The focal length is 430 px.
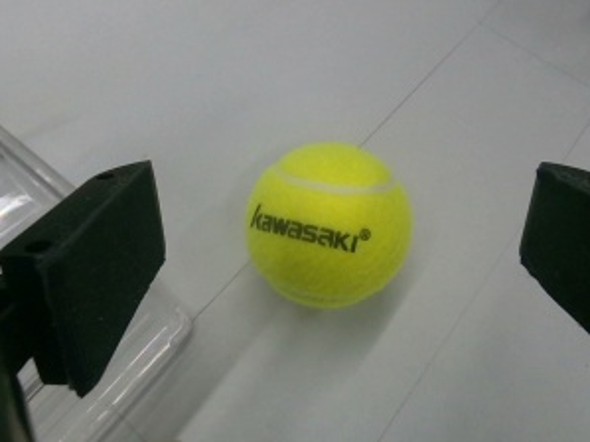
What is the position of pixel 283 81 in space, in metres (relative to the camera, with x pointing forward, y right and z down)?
(0.249, -0.007, -0.081)

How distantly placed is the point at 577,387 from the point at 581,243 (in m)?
0.14

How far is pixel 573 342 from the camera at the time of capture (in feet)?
0.62

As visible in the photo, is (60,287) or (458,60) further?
(458,60)

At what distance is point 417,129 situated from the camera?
23.7 centimetres

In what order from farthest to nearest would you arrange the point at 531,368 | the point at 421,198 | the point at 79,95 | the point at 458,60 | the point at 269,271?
the point at 458,60, the point at 79,95, the point at 421,198, the point at 531,368, the point at 269,271

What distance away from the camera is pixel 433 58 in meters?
0.26

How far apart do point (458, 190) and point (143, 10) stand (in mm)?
223

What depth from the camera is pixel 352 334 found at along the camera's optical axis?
187 mm

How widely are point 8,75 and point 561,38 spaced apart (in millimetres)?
344

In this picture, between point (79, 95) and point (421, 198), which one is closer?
point (421, 198)

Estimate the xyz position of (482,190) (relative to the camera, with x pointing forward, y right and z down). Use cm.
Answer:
(22.1, 9.9, -1.6)

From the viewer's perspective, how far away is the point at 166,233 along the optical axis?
0.20 metres

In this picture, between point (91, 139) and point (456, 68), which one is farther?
point (456, 68)

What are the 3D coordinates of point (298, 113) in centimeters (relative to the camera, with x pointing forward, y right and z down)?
(23.9, 0.3, -6.0)

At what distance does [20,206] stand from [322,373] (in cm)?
16.5

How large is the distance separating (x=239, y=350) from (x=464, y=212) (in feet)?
0.43

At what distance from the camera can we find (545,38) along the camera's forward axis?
0.28 meters

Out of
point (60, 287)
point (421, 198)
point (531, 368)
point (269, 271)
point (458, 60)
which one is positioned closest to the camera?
point (60, 287)

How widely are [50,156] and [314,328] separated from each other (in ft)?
0.53

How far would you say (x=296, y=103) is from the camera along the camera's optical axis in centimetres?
24.2

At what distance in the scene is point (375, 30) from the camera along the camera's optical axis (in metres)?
0.27

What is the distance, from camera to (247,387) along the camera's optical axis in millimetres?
177
